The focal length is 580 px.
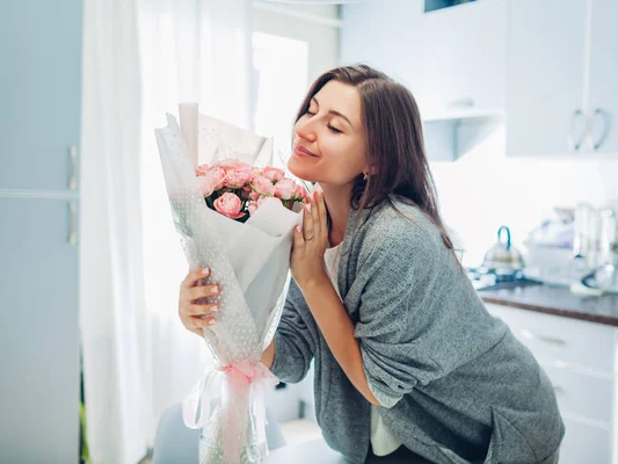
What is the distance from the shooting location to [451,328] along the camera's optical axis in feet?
3.78

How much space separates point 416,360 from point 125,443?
2129mm

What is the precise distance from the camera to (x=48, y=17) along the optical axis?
83.4 inches

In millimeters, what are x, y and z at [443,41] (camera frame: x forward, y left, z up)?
(2951, -684, 970)

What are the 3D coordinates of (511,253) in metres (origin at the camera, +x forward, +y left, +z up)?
(2.86, -1.00, -0.11)

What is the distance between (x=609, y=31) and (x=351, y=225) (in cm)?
173

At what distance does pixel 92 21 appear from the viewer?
2557 millimetres

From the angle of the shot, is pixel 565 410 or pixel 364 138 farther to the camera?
pixel 565 410

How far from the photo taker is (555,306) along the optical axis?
2.26m

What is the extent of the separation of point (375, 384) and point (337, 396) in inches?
7.3

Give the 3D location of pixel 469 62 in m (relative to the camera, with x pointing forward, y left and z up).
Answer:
(2.82, -0.78, 0.83)

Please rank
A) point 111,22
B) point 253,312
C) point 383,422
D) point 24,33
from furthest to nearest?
point 111,22 → point 24,33 → point 383,422 → point 253,312

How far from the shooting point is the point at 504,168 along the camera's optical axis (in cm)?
311

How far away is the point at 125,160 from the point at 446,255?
1.93m

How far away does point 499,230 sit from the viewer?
2938 mm

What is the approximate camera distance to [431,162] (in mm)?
3389

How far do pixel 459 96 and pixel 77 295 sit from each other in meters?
1.97

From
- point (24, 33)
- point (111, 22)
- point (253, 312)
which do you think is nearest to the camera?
point (253, 312)

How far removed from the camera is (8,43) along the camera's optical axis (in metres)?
2.04

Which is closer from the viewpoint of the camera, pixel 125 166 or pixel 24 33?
pixel 24 33

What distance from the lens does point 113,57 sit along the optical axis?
262cm

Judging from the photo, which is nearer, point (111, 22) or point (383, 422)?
point (383, 422)

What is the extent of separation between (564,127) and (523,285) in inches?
31.8
